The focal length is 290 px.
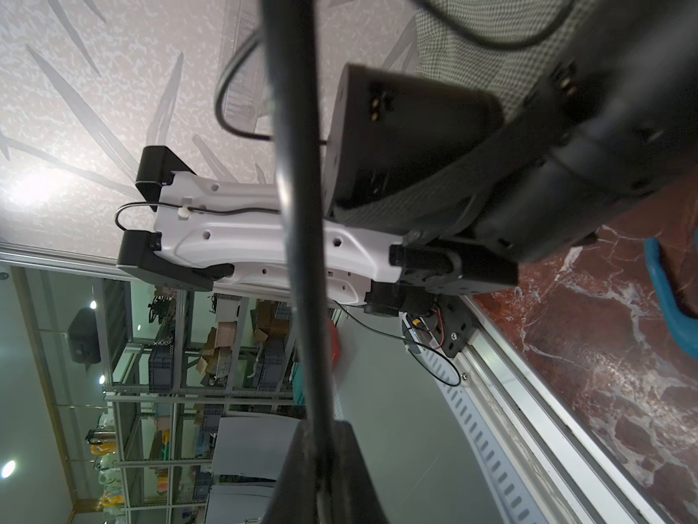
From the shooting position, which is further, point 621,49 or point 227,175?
point 227,175

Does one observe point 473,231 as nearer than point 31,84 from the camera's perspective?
Yes

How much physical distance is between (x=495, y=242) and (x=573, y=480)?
0.275 metres

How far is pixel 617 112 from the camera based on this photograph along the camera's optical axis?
98 mm

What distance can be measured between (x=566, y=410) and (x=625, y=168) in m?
0.280

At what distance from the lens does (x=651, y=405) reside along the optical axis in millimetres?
252

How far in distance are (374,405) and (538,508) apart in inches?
13.45

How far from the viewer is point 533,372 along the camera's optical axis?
33.7cm

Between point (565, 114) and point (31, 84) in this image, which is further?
point (31, 84)

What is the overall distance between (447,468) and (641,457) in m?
0.230

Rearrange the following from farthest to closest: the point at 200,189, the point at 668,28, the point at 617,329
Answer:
the point at 617,329
the point at 200,189
the point at 668,28

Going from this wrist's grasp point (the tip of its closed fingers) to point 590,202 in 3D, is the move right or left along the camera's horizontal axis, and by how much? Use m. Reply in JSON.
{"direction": "right", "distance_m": 0.097}

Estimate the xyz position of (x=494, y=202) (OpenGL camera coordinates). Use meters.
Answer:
(0.064, 0.025, -0.138)

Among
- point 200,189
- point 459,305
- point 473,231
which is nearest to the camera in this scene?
point 473,231

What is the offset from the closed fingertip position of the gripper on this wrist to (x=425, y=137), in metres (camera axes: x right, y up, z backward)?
(0.035, 0.092, -0.014)

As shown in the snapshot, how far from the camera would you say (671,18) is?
0.277ft

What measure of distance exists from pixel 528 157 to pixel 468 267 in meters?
0.068

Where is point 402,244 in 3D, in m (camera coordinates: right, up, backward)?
(0.031, 0.010, -0.182)

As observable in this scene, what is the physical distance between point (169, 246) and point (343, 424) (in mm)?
178

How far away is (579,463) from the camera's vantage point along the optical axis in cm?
28.8

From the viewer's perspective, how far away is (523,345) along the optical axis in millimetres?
352

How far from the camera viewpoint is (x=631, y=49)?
3.60 inches

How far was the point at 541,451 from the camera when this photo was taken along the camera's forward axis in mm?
318

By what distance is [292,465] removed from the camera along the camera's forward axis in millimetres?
72

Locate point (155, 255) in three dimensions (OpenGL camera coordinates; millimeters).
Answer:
(-141, 5, -202)

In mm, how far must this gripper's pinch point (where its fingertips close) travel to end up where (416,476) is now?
476

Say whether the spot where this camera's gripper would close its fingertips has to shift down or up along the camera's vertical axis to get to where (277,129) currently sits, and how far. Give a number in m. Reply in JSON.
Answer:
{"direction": "up", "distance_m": 0.067}
